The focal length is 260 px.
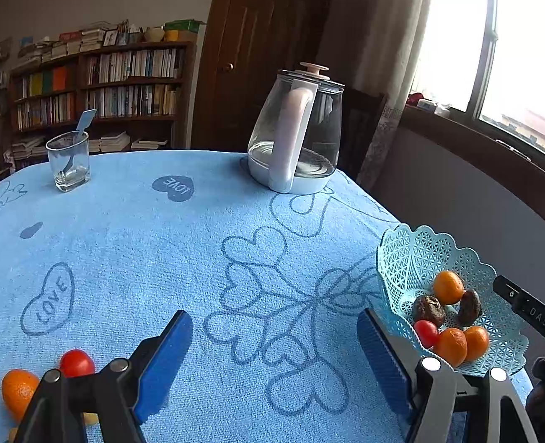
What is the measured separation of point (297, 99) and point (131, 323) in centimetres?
29.9

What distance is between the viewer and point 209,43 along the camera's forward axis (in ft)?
4.914

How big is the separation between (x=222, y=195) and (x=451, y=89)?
116.0 centimetres

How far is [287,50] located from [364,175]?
116.8cm

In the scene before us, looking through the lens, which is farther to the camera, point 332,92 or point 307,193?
point 307,193

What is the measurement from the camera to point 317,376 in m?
0.167

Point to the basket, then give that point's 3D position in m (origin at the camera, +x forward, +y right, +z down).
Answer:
(411, 255), at (0.285, 0.172, 0.040)

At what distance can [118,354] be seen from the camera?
0.484 feet

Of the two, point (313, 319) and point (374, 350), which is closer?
point (374, 350)

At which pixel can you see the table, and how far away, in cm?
(193, 260), 24.4 cm

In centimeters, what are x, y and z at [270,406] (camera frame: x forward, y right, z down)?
(14.3, -0.2, 12.5)

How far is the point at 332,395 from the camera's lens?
0.155m

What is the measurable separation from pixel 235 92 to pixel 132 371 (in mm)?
1967

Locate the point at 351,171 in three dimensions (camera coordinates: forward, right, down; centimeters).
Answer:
(120.8, 38.6, -25.1)

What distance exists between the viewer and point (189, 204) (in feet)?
1.072

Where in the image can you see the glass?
[67,166]

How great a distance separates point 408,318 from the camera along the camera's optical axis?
0.753 feet

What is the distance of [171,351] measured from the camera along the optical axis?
3.33 inches

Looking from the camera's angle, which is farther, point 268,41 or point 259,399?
point 268,41

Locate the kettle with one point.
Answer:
(298, 134)

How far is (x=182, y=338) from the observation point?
0.319 ft
